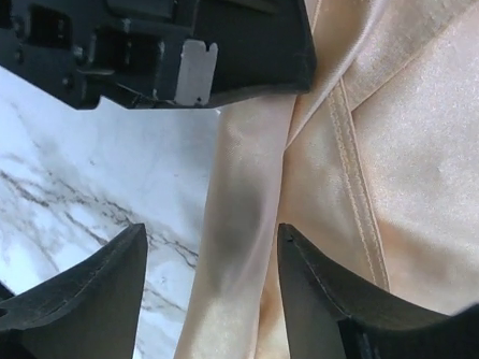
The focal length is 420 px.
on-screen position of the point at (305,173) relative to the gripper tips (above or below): above
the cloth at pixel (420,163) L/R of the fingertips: right
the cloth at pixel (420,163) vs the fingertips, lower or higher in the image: higher
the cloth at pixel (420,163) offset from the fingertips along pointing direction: 0.9 inches
